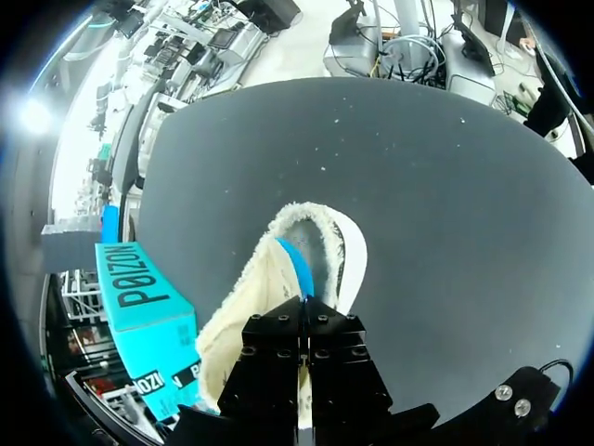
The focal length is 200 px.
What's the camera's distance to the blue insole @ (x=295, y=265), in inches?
Roughly 4.8 in.
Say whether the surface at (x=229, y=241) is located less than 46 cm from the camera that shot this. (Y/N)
Y
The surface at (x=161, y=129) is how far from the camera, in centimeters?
About 40.0 cm.
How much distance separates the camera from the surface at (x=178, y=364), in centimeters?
It's 23.8 cm away.
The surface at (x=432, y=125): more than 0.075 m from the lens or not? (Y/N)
Y
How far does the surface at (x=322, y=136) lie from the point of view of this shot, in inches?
That's 7.0 in.
